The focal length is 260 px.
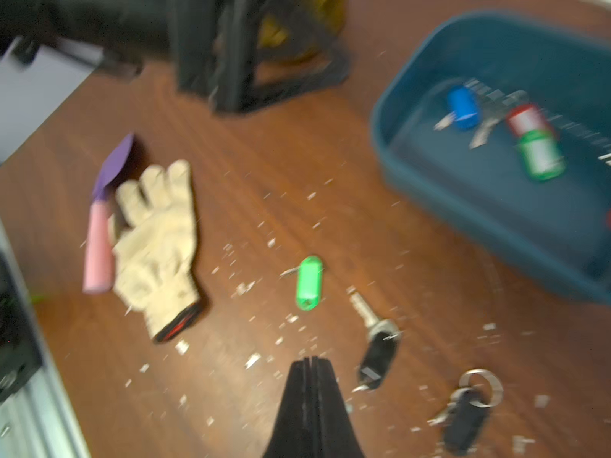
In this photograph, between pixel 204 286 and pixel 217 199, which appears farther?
pixel 217 199

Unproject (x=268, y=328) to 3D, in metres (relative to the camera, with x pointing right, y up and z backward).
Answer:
(-0.039, -0.096, -0.265)

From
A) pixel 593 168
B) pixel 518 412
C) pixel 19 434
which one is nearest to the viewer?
pixel 518 412

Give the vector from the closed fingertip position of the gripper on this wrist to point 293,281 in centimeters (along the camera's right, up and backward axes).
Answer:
(-1.1, -0.1, -18.0)

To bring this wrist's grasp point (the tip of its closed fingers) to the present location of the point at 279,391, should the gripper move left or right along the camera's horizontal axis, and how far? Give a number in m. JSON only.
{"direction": "left", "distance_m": 0.022}

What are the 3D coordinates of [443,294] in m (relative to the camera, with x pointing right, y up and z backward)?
(0.129, -0.057, -0.245)

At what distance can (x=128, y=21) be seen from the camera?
5.44 inches

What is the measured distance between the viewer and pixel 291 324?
262 millimetres

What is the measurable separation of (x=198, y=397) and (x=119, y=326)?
0.13 metres

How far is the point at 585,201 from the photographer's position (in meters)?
0.24

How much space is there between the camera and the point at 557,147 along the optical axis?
25.7 cm

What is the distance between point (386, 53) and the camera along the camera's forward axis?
341mm

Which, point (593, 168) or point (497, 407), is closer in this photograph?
point (497, 407)

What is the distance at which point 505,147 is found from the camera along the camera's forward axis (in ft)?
0.89

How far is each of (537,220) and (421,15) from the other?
28.6 cm

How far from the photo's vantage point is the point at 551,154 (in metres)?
0.25

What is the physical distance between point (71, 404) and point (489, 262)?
46.7 centimetres

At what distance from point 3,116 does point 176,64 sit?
55.1 centimetres

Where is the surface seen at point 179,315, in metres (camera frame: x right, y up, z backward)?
(-0.136, -0.087, -0.272)

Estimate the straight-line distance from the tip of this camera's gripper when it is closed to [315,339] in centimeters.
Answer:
16.7

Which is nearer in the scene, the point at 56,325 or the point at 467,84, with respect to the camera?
the point at 467,84

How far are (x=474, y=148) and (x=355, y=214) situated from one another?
0.457ft

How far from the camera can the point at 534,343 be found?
22.3cm

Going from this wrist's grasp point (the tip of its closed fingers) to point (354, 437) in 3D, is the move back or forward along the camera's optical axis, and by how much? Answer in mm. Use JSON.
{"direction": "back", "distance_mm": 35}

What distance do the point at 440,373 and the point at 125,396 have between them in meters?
0.32

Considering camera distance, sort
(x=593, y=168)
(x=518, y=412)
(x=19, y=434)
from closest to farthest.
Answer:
(x=518, y=412)
(x=593, y=168)
(x=19, y=434)

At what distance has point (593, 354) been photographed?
0.701ft
